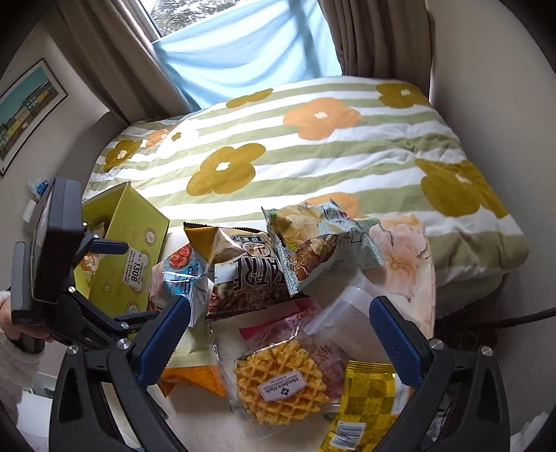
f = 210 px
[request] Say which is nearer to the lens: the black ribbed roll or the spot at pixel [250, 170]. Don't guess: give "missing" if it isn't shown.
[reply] missing
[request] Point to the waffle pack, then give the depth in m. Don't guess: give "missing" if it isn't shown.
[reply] [278, 382], 0.165 meters
